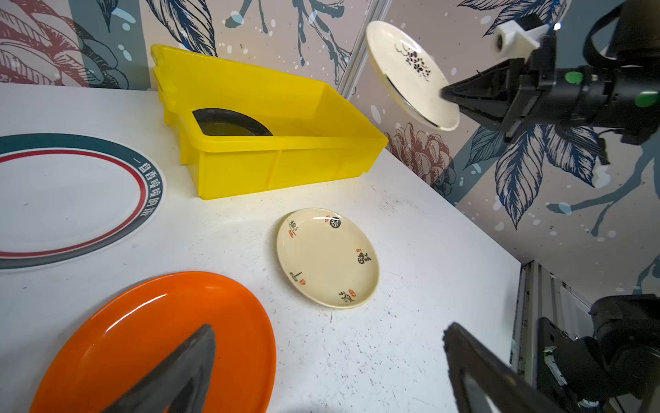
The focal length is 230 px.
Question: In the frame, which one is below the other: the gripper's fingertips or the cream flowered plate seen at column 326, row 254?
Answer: the gripper's fingertips

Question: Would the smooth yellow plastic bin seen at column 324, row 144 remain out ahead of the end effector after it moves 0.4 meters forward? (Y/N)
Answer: N

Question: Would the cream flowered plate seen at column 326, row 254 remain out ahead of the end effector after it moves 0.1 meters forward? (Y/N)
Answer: Y

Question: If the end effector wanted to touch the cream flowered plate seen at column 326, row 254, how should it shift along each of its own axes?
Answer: 0.001 meters to the right, then 0.127 meters down, then 0.208 meters forward

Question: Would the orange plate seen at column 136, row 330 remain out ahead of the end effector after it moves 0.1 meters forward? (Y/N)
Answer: N

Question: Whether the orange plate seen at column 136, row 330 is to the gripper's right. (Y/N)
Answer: N

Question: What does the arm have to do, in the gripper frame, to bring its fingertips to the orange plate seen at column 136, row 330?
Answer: 0.158 meters to the left, then 0.089 meters down, then 0.068 meters forward

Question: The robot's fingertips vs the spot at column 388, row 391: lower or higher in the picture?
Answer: higher

